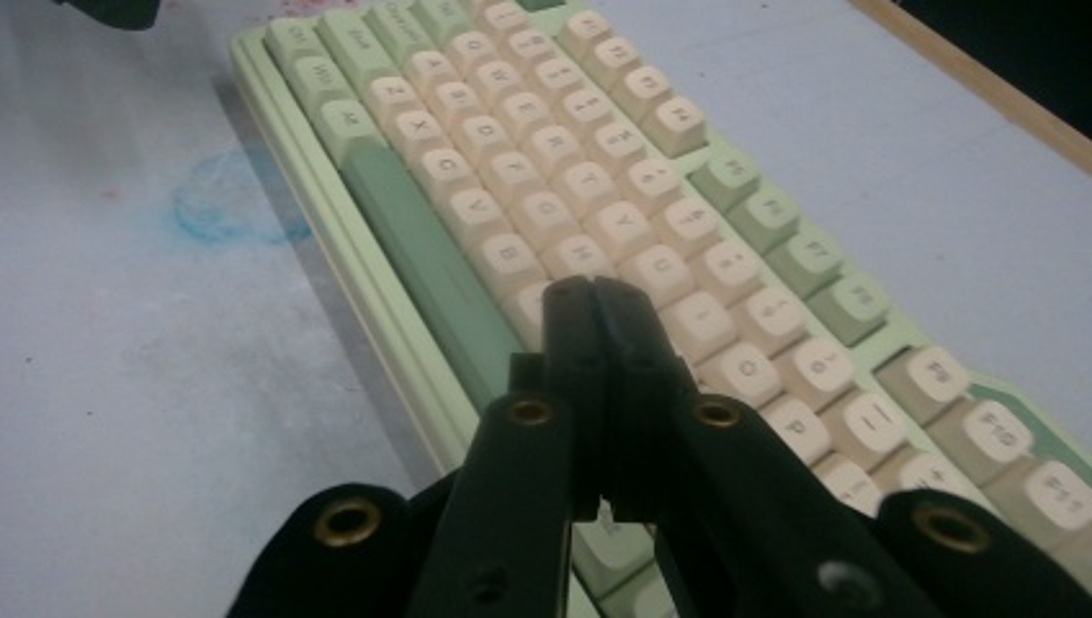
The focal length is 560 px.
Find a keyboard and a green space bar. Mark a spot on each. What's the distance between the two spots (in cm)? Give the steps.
Keyboard: pixel (503, 160), depth ~ 17.7 cm
Green space bar: pixel (464, 318), depth ~ 14.5 cm
Difference in the image plane ~ 5.0 cm
Depth difference = 17.7 - 14.5 = 3.2 cm
Distance = sqrt(difference in the image plane**2 + depth difference**2) = sqrt(5.0**2 + 3.2**2) = 5.9 cm
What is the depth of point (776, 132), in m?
0.271
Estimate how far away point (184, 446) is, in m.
0.140
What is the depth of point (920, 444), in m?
0.147
